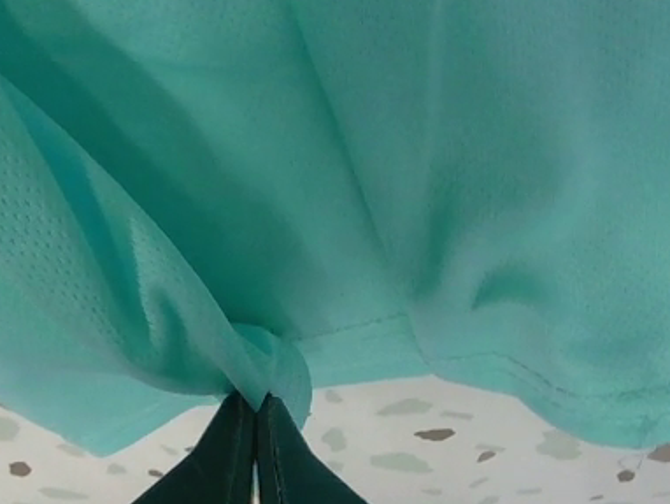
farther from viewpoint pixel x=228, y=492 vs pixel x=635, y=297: pixel x=635, y=297
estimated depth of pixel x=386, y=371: 18.6 centimeters
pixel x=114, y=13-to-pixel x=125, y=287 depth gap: 2.1 centimeters
